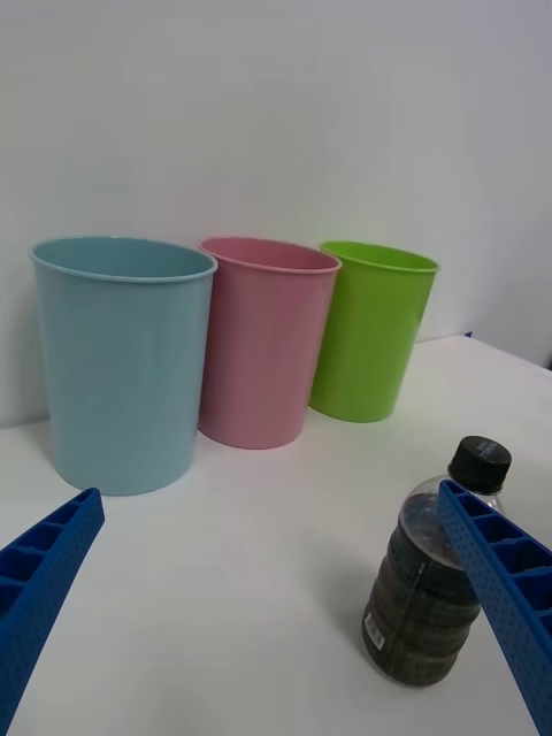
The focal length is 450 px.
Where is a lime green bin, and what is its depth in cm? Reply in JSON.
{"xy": [370, 328], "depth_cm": 56.7}
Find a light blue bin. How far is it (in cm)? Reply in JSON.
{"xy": [116, 360], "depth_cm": 36.7}
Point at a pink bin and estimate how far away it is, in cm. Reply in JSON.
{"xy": [262, 340], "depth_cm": 47.4}
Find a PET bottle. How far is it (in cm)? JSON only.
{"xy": [435, 569], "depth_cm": 27.3}
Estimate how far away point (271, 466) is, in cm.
51.7
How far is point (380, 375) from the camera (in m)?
0.60
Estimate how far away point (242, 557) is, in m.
0.40
